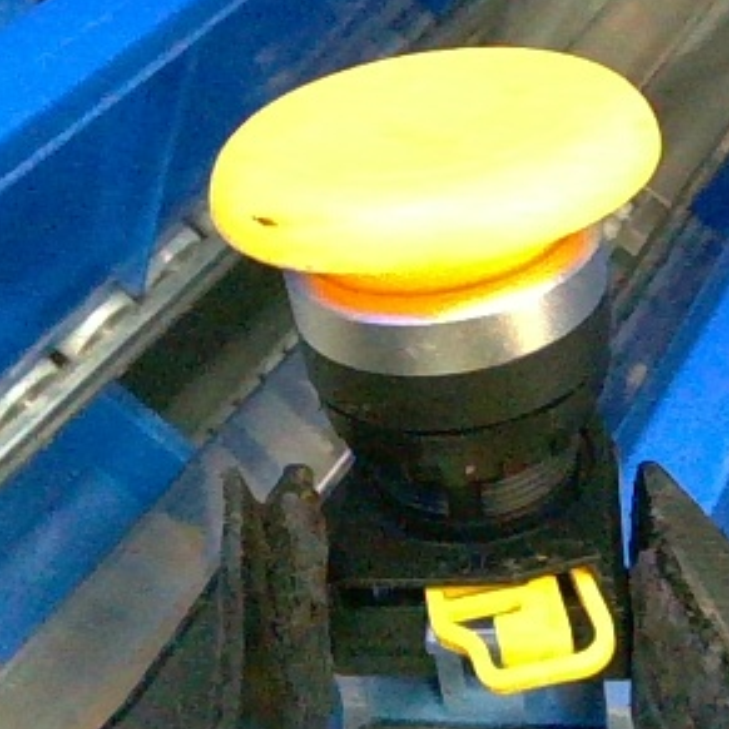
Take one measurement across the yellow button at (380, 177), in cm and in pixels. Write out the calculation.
True span ≈ 3.8 cm
Edges: (212, 199), (660, 143)
Apparent span = sqrt((660 - 212)^2 + (199 - 143)^2) = 451 px
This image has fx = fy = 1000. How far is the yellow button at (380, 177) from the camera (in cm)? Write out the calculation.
Depth = focal length * true span / apparent span = 1000 * 3.8 / 451 = 8.4 cm
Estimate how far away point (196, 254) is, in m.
0.37
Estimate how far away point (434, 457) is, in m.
0.09
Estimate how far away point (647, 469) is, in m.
0.09
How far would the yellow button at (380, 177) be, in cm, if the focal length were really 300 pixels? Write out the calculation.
Depth = focal length * true span / apparent span = 300 * 3.8 / 451 = 2.5 cm
